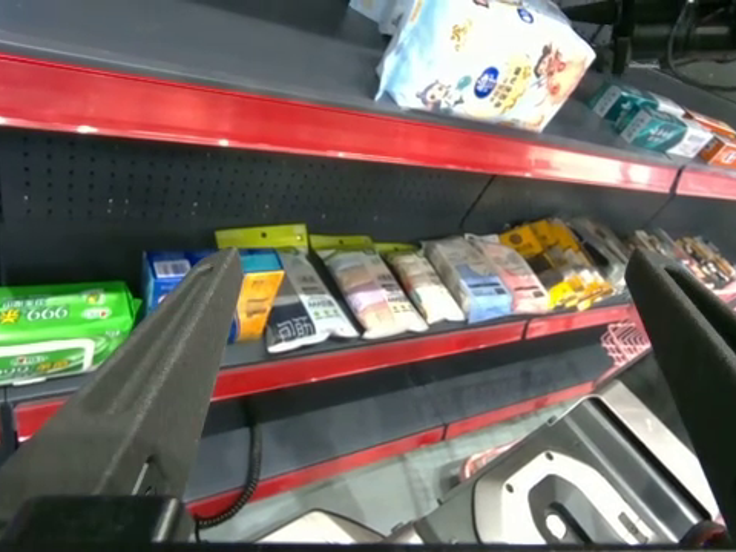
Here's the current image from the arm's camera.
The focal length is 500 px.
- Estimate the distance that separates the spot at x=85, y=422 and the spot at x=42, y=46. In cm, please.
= 32
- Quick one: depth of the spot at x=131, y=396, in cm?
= 9
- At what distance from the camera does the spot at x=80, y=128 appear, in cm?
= 34
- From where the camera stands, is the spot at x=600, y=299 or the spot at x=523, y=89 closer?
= spot at x=523, y=89
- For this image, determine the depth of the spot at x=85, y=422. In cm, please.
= 8
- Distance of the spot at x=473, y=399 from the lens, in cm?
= 141
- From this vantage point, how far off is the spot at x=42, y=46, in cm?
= 31
